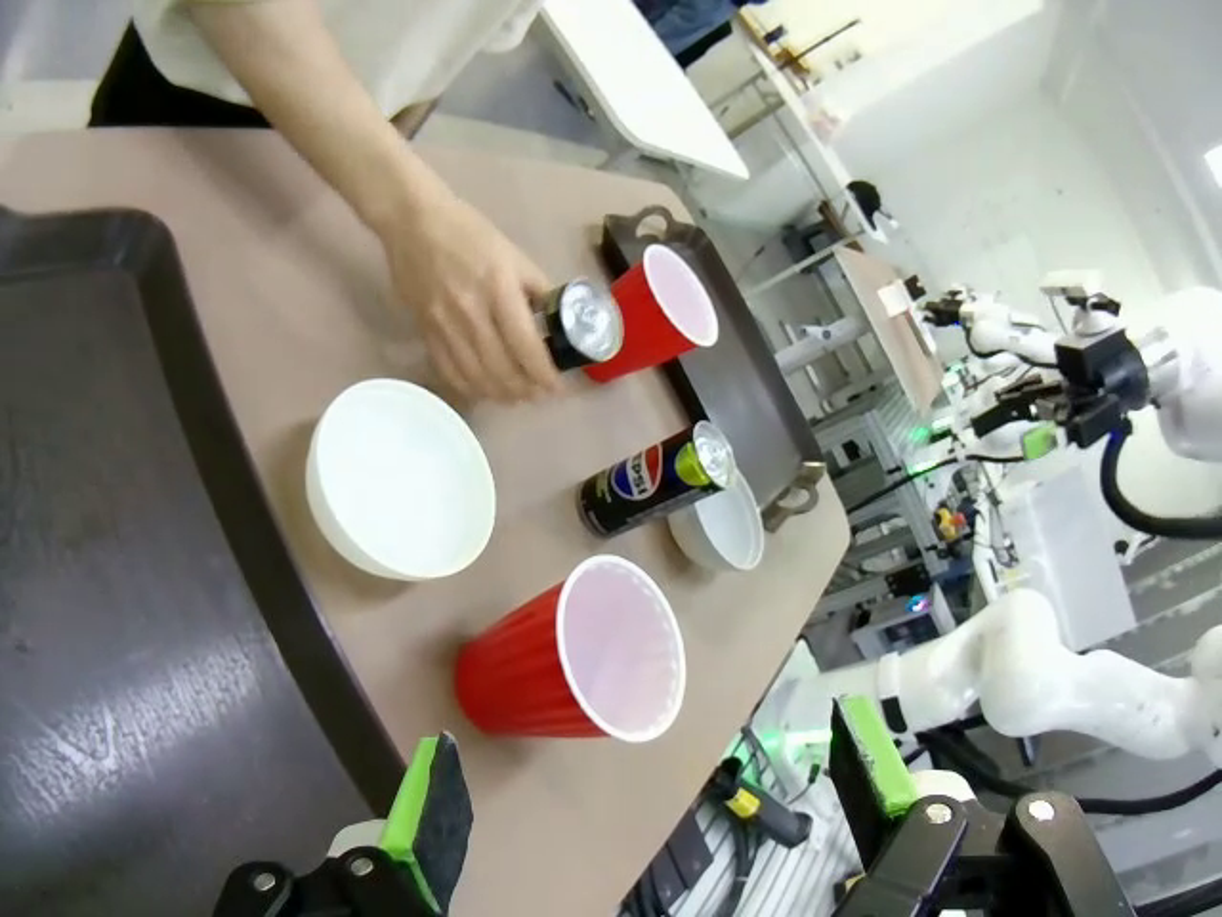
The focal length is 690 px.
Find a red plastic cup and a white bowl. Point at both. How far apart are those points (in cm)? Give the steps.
Red plastic cup: pixel (621, 660), depth ≈ 38.6 cm
White bowl: pixel (401, 491), depth ≈ 34.6 cm
Offset across the image ≈ 15.0 cm
Depth offset = 38.6 - 34.6 = 4.0 cm
Distance = √(offset across the image² + depth offset²) = √(15.0² + 4.0²) = 15.5 cm
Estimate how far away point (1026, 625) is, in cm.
69.6
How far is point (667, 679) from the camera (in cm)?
36.8
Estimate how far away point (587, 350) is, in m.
0.421
